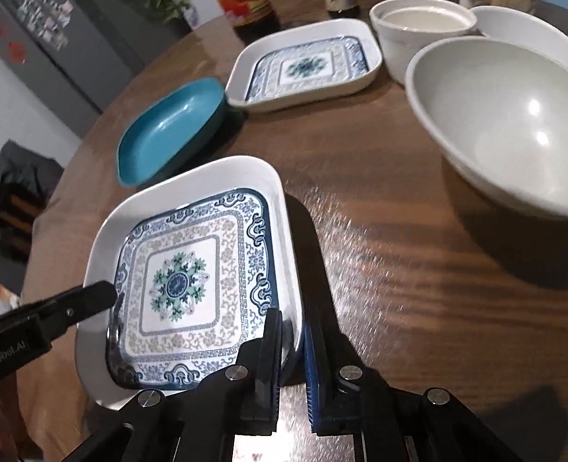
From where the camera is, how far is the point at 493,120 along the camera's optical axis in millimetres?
143

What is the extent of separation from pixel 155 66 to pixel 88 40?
2.524 ft

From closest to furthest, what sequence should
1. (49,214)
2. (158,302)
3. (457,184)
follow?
(457,184) < (158,302) < (49,214)

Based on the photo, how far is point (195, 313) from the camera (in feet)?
0.52

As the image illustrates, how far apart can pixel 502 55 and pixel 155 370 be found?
0.30 m

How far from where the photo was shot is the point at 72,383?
18.2 cm

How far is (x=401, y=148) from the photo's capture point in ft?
0.57

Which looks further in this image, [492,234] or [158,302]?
[158,302]

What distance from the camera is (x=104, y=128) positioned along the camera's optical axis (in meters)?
0.40

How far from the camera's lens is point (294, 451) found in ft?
0.37

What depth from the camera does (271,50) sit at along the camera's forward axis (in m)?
0.29

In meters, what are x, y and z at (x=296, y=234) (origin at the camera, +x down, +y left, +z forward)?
(0.002, -0.007, 0.170)

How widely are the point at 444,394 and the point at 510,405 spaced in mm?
76

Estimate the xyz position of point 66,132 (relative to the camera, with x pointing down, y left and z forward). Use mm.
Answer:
(-646, 1390, 1364)

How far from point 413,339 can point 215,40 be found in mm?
509

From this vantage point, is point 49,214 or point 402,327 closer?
point 402,327

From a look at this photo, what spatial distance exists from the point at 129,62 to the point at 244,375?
4.245 feet

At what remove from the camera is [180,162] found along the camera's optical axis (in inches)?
8.70

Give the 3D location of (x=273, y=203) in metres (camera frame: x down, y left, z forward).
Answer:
(-0.016, 0.007, 0.171)

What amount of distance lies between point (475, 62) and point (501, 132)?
0.05 metres

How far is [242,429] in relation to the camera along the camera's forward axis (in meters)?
0.07

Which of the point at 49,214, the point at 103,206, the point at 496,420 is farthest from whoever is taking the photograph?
the point at 49,214

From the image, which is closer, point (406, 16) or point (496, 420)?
point (496, 420)
